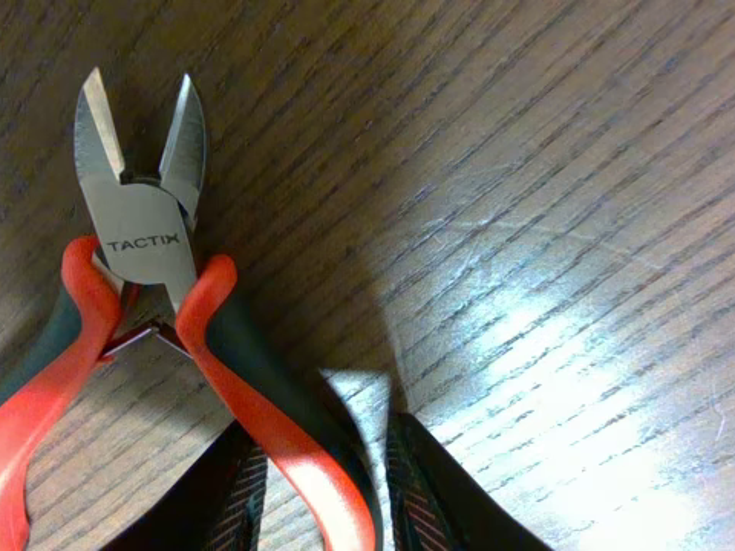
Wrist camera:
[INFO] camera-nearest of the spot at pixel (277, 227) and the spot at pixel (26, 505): spot at pixel (277, 227)
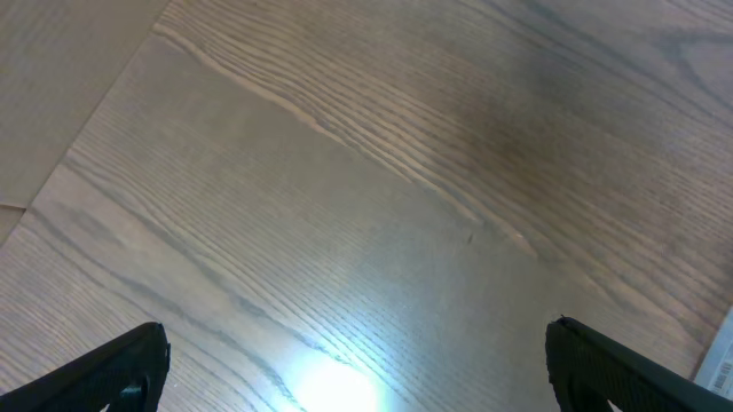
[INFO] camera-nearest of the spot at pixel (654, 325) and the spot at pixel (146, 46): spot at pixel (654, 325)
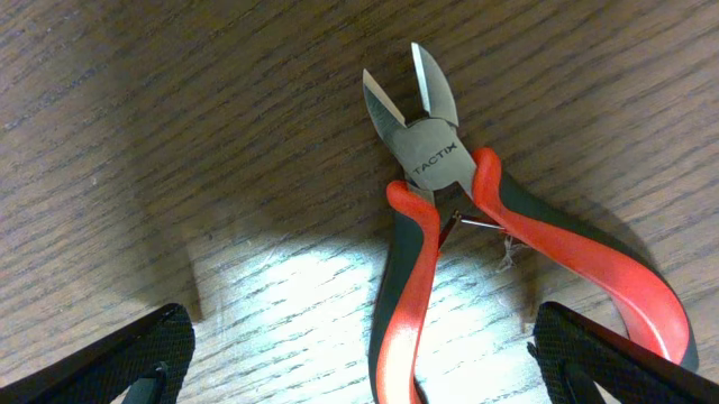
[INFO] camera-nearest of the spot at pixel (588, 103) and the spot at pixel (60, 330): spot at pixel (588, 103)
